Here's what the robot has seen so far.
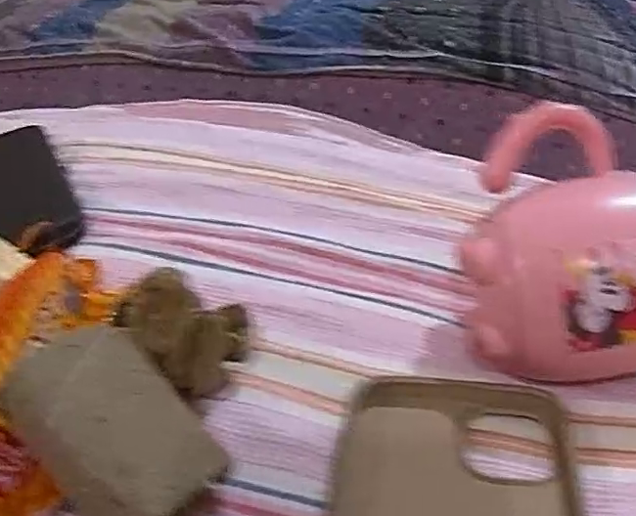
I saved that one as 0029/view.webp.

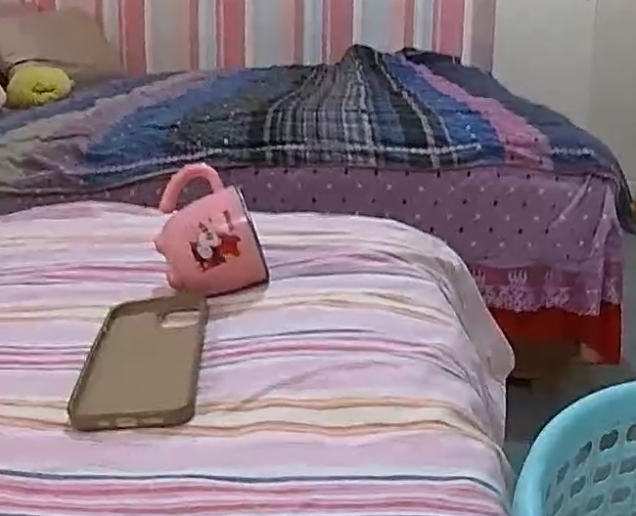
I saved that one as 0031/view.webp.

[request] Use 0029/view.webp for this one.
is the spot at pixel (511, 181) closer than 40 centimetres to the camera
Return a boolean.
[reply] true
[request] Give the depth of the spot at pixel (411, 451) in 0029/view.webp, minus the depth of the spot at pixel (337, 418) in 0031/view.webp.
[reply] -12.8 centimetres
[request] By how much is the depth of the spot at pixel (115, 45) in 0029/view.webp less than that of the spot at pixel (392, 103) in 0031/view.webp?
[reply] 36.4 centimetres
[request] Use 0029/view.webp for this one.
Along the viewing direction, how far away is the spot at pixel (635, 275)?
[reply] approximately 17.8 centimetres
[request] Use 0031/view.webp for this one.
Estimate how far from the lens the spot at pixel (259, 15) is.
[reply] approximately 282.3 centimetres
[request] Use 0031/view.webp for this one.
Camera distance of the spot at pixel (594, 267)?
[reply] approximately 97.0 centimetres
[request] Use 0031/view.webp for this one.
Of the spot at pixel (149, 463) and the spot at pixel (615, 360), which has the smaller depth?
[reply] the spot at pixel (149, 463)
